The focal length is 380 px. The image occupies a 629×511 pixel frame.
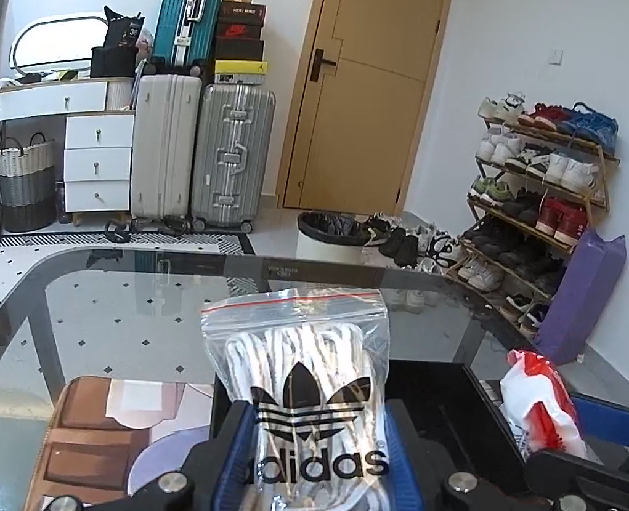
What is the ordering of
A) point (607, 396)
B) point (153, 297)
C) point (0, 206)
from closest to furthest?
1. point (153, 297)
2. point (607, 396)
3. point (0, 206)

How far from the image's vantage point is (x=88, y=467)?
0.183 metres

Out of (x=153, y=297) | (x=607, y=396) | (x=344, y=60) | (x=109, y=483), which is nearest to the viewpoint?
(x=109, y=483)

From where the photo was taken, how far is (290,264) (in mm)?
553

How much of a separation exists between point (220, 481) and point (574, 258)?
1480 millimetres

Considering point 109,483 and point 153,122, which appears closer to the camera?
point 109,483

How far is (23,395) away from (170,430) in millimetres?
134

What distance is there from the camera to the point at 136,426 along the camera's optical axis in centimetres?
22.7

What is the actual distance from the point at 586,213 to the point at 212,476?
1576mm

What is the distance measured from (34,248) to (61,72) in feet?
2.756

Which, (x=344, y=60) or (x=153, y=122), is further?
(x=344, y=60)

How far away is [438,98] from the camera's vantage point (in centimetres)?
234.8

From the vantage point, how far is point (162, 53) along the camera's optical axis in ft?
4.863

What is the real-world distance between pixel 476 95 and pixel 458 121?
222mm

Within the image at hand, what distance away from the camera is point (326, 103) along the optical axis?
2254 millimetres

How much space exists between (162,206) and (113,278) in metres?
1.432

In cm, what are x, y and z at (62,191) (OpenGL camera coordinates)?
(-129.4, 38.2, -163.4)

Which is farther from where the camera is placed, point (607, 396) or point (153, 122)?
point (153, 122)

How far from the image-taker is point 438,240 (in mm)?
2061

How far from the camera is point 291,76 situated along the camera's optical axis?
211.4cm

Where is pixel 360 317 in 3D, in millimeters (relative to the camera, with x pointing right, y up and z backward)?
(18, -24, -148)

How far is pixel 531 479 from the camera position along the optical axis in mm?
102

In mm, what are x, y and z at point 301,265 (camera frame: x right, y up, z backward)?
(-19, -14, -560)
